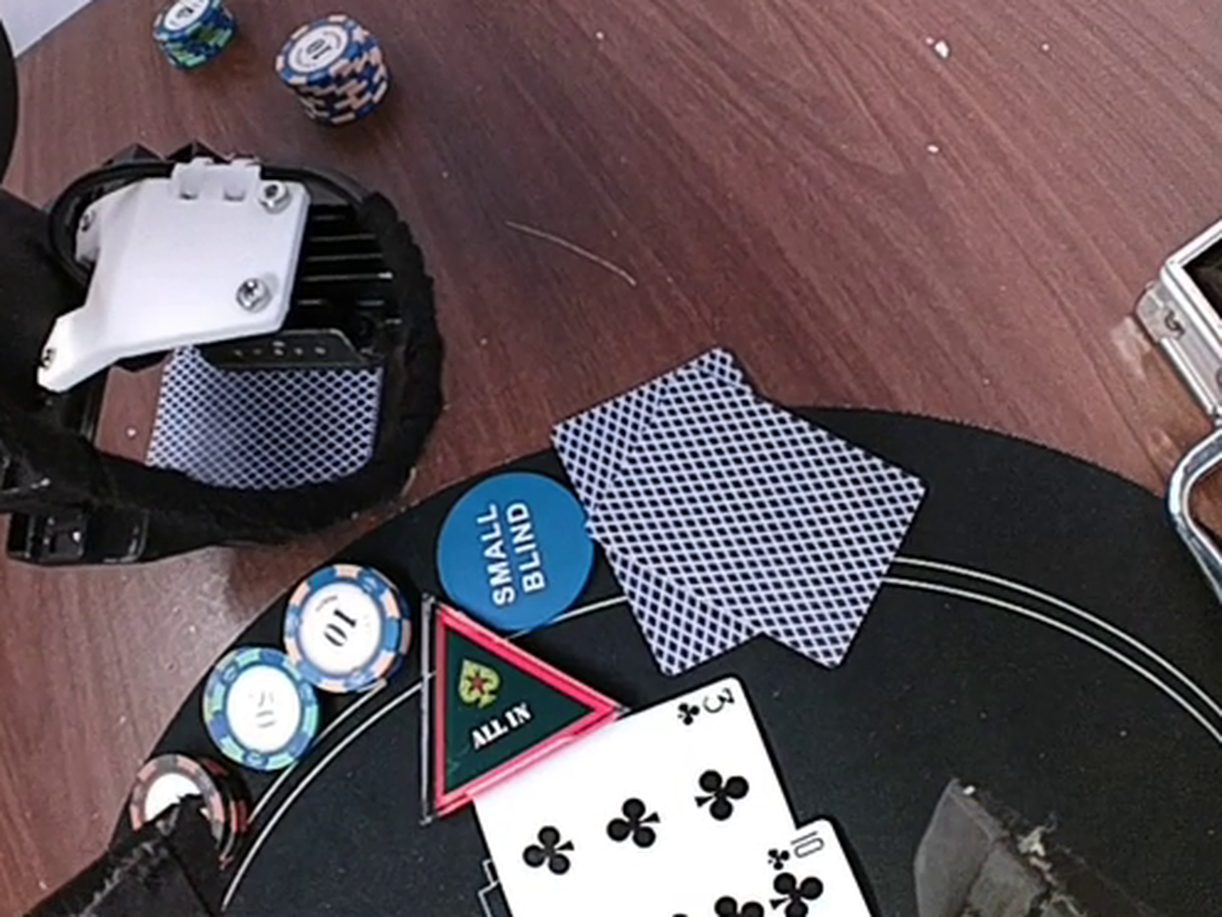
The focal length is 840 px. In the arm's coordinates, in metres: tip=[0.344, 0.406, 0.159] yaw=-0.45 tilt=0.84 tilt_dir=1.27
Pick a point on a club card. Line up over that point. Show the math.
Club card: pixel (666, 790)
Going straight down, the gripper lands at: (663, 804)
Offset right in the picture ≈ 0.001 m
Offset up in the picture ≈ 0.005 m
Picture right, in the arm's axes = (cos(yaw), sin(yaw)) = (cos(-0.45), sin(-0.45)) = (0.900, -0.435)
Picture up, in the arm's axes = (-sin(yaw), cos(yaw)) = (0.435, 0.900)
Move = offset right × picture right + offset up × picture up = 0.001 × (0.900, -0.435) + 0.005 × (0.435, 0.900) = (0.003, 0.004) m
New position = tip + move = (0.344, 0.406) + (0.003, 0.004) = (0.347, 0.410) m
Length of the move = √(0.003² + 0.004²) = 0.005 m
Already lined up (within 0.02 m)? 0.005 < 0.02, so yes
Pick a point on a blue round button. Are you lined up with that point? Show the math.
Blue round button: pixel (513, 541)
Going straight down, the gripper lands at: (663, 804)
Offset right in the picture ≈ -0.041 m
Offset up in the picture ≈ 0.080 m
Picture right, in the arm's axes = (cos(yaw), sin(yaw)) = (cos(-0.45), sin(-0.45)) = (0.900, -0.435)
Picture up, in the arm's axes = (-sin(yaw), cos(yaw)) = (0.435, 0.900)
Move = offset right × picture right + offset up × picture up = -0.041 × (0.900, -0.435) + 0.080 × (0.435, 0.900) = (-0.002, 0.090) m
New position = tip + move = (0.344, 0.406) + (-0.002, 0.090) = (0.342, 0.496) m
Length of the move = √((-0.002)² + 0.090²) = 0.090 m
Lined up (within 0.02 m)? 0.090 ≥ 0.02, so no
